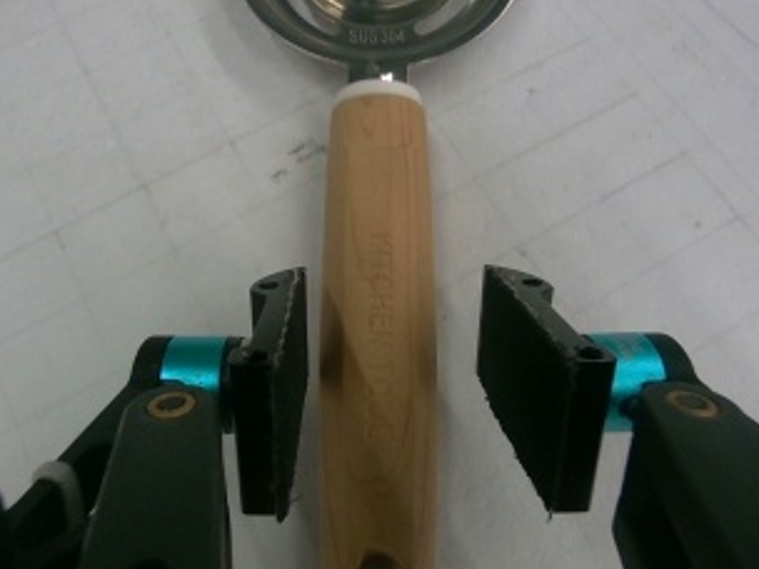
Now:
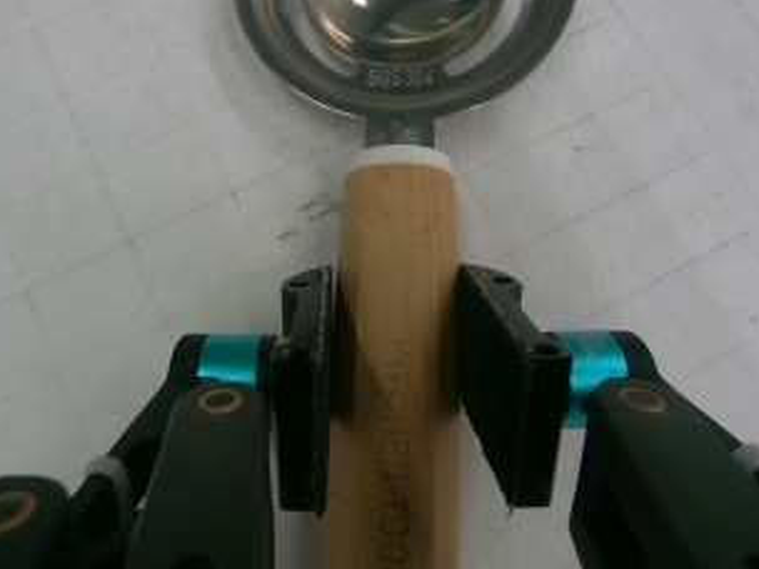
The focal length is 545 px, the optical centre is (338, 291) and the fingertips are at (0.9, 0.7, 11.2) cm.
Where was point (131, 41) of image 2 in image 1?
[142, 26]
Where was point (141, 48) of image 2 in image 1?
[150, 31]
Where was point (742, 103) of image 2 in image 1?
[675, 45]
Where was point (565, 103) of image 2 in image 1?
[518, 54]
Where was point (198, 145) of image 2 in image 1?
[201, 106]
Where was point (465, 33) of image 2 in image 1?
[433, 0]
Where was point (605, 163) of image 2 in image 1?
[556, 101]
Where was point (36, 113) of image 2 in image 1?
[63, 87]
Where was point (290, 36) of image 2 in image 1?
[284, 3]
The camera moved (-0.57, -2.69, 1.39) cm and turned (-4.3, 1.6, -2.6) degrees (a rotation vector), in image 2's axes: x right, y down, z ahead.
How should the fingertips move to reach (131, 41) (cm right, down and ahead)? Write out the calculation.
In image 1: (142, 26)
Lens distortion: small
With the camera's turn undone = (142, 26) rotated by (4.3, -1.6, 2.6) degrees = (130, -39)
Shift in y = -39 - 41 = -80 px
Pixels from centre = -39 - 291 = -330 px
Depth = (focal length * move down - pixels from centre * move ahead) / shift = (545 * (-2.69) - (-330) * 1.39) / (-80) = (-1466.05 - (-458.7)) / (-80) = -1007.35 / (-80) = 12.6 cm
Right of the camera = (x - centre x) * depth / focal length = (131 - 338) * 12.6 / 545 = -4.8 cm
Down from the camera = (y - centre y) * depth / focal length = (41 - 291) * 12.6 / 545 = -5.8 cm
Offset = (right, down, depth) - fingertips = (-4.8, -5.8, 12.6) - (0.9, 0.7, 11.2) = (-5.7, -6.5, 1.4) cm
Is that point where the fingertips would close? no
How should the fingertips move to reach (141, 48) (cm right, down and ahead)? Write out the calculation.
In image 1: (150, 31)
Lens distortion: small
With the camera's turn undone = (150, 31) rotated by (4.3, -1.6, 2.6) degrees = (138, -33)
Shift in y = -33 - 48 = -81 px
Pixels from centre = -33 - 291 = -324 px
Depth = (focal length * move down - pixels from centre * move ahead) / shift = (545 * (-2.69) - (-324) * 1.39) / (-81) = (-1466.05 - (-450.36)) / (-81) = -1015.69 / (-81) = 12.5 cm
Right of the camera = (x - centre x) * depth / focal length = (141 - 338) * 12.5 / 545 = -4.5 cm
Down from the camera = (y - centre y) * depth / focal length = (48 - 291) * 12.5 / 545 = -5.6 cm
Offset = (right, down, depth) - fingertips = (-4.5, -5.6, 12.5) - (0.9, 0.7, 11.2) = (-5.4, -6.3, 1.3) cm
Is that point where the fingertips would close? no
